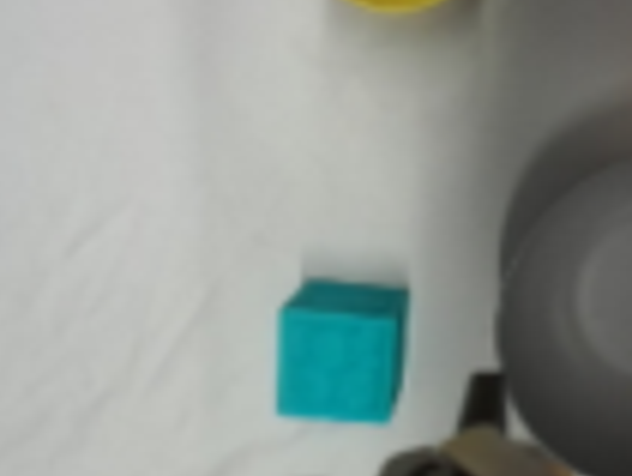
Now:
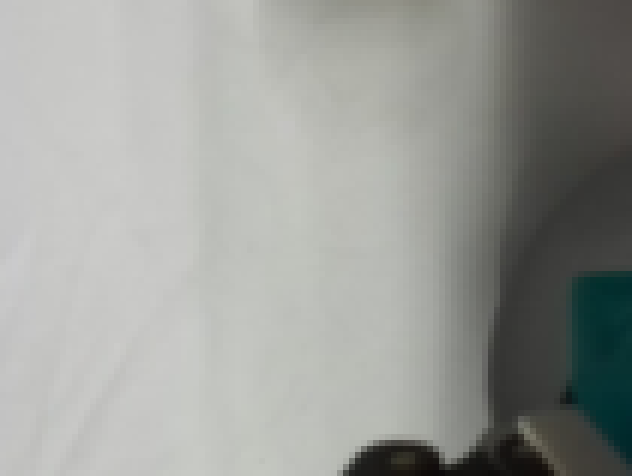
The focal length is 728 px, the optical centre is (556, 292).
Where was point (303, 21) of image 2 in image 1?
[357, 48]
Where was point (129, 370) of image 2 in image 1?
[208, 309]
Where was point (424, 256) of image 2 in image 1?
[442, 231]
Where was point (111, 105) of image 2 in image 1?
[204, 105]
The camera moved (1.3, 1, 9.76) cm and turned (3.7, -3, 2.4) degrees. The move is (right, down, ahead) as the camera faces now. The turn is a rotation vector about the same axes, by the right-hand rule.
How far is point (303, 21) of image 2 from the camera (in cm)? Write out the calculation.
Same point in image 1: (357, 48)
Lens distortion: small
Without the rotation = (357, 48) rotated by (-3.7, 3, -2.4) degrees = (392, 109)
Disparity in x = 392 − 303 = 89 px
Pixels from centre = 392 − 556 = -164 px
Depth = (focal length × move right − pixels from centre × move ahead) ÷ disparity = (728 × 1.3 − (-164) × 9.76) ÷ 89 = (946.4 − (-1600.64)) ÷ 89 = 2547.04 ÷ 89 = 28.6 cm
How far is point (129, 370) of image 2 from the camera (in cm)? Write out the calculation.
Same point in image 1: (208, 309)
Lens distortion: small
Without the rotation = (208, 309) rotated by (-3.7, 3, -2.4) degrees = (254, 369)
Disparity in x = 254 − 129 = 125 px
Pixels from centre = 254 − 556 = -302 px
Depth = (focal length × move right − pixels from centre × move ahead) ÷ disparity = (728 × 1.3 − (-302) × 9.76) ÷ 125 = (946.4 − (-2947.52)) ÷ 125 = 3893.92 ÷ 125 = 31.2 cm
